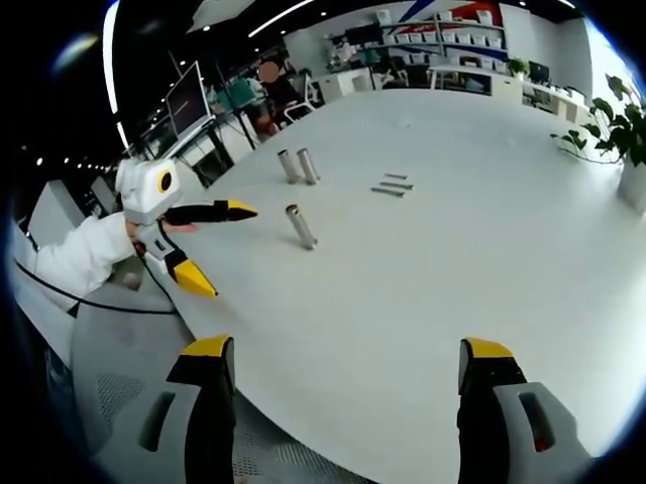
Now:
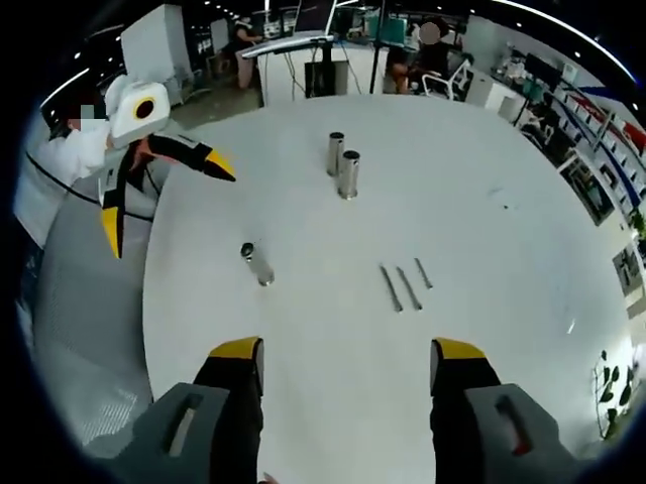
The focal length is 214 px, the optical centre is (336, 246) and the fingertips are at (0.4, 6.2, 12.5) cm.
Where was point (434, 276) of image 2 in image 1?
[403, 172]
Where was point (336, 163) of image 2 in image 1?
[293, 173]
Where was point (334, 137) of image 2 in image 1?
[282, 153]
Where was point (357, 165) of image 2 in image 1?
[309, 155]
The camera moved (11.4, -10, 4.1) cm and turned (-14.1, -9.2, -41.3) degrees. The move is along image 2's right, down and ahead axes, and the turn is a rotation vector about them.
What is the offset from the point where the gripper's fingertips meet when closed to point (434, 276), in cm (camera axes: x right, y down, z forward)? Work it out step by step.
Match in image 1: (403, 172)
Lens distortion: small
With the camera's turn undone = (403, 172) rotated by (14.1, 9.2, 41.3) degrees = (508, 193)
Disparity in y = 193 - 276 = -83 px
Pixels from centre = 193 - 246 = -53 px
Depth = (focal length * move down - pixels from centre * move ahead) / disparity = (214 * (-10) - (-53) * 4.1) / (-83) = (-2140 - (-217.3)) / (-83) = -1922.7 / (-83) = 23.2 cm
Right of the camera ~ 11.4 cm
Down from the camera ~ 3.5 cm
Offset = (right, down, depth) - fingertips = (11.4, 3.5, 23.2) - (0.4, 6.2, 12.5) = (11.0, -2.7, 10.7) cm
Would closing now pinch that exact spot? no
